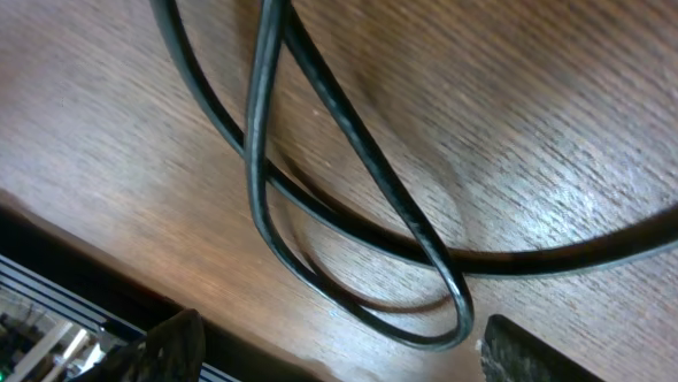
How far is pixel (585, 40) from where the picture was taken? Reply in plain English.

The camera is 7.7 cm from pixel (585, 40).

how far is it pixel (368, 91) to pixel (574, 245)
Reply in plain English.

That's roughly 7.7 cm.

Figure out whether pixel (462, 104) or pixel (48, 130) is nearer the camera. Reply in plain English.

Pixel (462, 104) is closer.

Do you think pixel (556, 67) or pixel (574, 245) is closer to the camera? Reply in plain English.

Pixel (556, 67) is closest.

Checking: how far is pixel (483, 13) from my camera right now? Reply in plain English.

Around 8.0 cm.

depth from camera for pixel (368, 91)
Reply in plain English.

It's 10.0 cm away.

How far are pixel (462, 104) and pixel (556, 67) from each other? Reply in plain English.

roughly 2.2 cm

